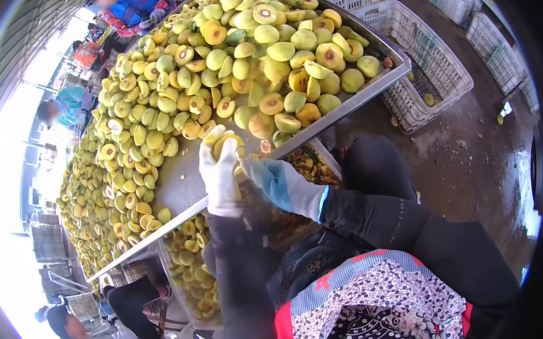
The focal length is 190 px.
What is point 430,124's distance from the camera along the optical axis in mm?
669

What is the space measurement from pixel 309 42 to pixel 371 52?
0.609ft

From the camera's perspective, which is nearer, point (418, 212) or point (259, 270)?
point (418, 212)

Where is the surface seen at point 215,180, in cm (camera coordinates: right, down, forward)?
(-9.4, 1.9, 31.0)

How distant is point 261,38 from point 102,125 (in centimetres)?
59.3

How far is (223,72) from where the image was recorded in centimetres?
40.9

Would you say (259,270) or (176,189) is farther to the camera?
(176,189)

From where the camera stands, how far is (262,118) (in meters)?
0.414

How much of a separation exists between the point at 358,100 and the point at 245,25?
0.319 metres

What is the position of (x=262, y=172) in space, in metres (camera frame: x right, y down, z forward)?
(-0.013, 0.005, 0.286)

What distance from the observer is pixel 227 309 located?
274mm

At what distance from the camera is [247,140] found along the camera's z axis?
18.05 inches

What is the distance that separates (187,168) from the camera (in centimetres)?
51.2

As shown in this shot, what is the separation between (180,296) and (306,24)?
108.8 centimetres

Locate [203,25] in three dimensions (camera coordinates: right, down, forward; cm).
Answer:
(-17.5, -39.3, 37.6)

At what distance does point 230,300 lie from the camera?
278 mm

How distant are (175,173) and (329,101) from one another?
48.0 cm

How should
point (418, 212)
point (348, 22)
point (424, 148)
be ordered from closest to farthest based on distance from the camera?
point (418, 212) < point (348, 22) < point (424, 148)

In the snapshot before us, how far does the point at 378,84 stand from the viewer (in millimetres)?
316

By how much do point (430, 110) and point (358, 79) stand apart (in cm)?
33.9

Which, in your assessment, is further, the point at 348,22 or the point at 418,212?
the point at 348,22

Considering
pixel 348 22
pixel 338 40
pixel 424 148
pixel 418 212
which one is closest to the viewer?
pixel 418 212

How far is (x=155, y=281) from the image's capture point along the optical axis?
2.968 ft
